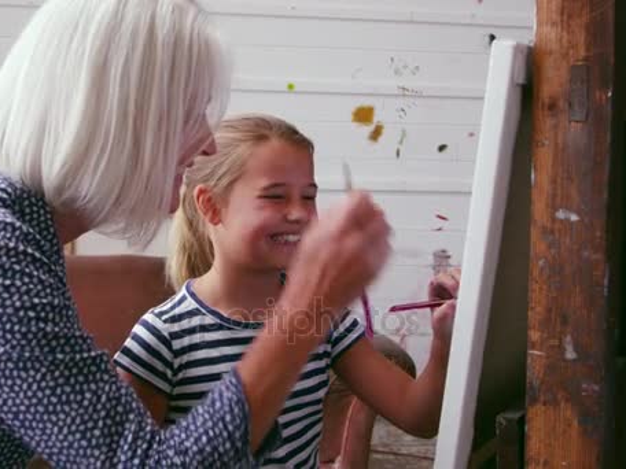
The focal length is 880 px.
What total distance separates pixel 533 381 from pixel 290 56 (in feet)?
9.10

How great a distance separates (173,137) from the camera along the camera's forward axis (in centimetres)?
94

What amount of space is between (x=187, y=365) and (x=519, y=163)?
56 cm

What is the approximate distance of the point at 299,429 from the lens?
127 cm

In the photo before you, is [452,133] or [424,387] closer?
[424,387]

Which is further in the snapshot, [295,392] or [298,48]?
[298,48]

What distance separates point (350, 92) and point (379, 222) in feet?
8.82

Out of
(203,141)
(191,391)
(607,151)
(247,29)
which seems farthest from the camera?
(247,29)

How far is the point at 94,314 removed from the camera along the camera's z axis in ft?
7.18

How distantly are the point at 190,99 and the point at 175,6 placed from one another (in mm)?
100

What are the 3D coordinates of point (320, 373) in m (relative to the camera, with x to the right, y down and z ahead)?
(0.01, 0.21, 1.32)

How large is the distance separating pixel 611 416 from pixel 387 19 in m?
2.88

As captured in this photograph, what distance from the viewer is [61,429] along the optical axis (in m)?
0.79

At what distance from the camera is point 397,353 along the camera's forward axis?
206 cm

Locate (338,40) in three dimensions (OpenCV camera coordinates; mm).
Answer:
(101, -778, 3532)

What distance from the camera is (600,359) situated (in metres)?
0.86

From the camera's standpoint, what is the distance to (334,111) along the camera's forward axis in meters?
3.56

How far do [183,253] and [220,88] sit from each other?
529mm

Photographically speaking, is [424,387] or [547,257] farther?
[424,387]

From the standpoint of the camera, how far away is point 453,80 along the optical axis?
3.63m

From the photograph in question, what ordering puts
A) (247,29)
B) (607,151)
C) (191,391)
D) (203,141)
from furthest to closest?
(247,29)
(191,391)
(203,141)
(607,151)

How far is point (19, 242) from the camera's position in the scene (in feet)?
2.67

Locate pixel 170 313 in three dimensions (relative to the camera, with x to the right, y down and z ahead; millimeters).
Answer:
(-205, 114, 1267)
